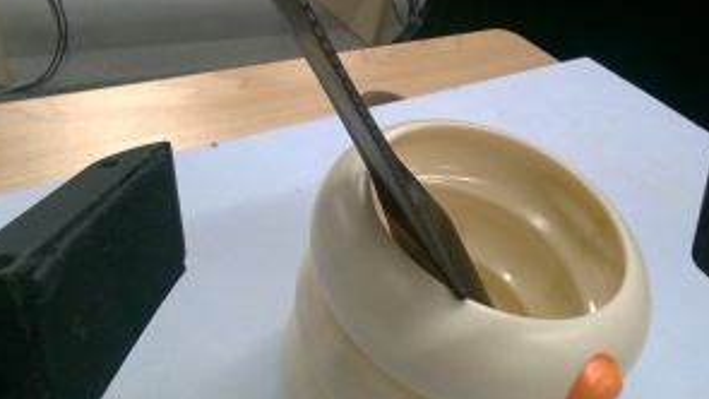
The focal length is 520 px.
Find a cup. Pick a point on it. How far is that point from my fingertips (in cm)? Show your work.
Where the fingertips would meet: pixel (426, 186), depth ≈ 11.4 cm
Cup: pixel (419, 364), depth ≈ 12.4 cm
Forward = object depth - fingertip depth = 12.4 - 11.4 = 1.0 cm
Right of the fingertips ≈ -0.1 cm
Down from the fingertips ≈ 4.3 cm
Straight-line distance = sqrt(forward^2 + right^2 + down^2) = sqrt(1.0^2 + (-0.1)^2 + 4.3^2) = 4.4 cm
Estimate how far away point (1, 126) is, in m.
0.29
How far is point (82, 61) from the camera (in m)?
1.47
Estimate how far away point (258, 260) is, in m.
0.24
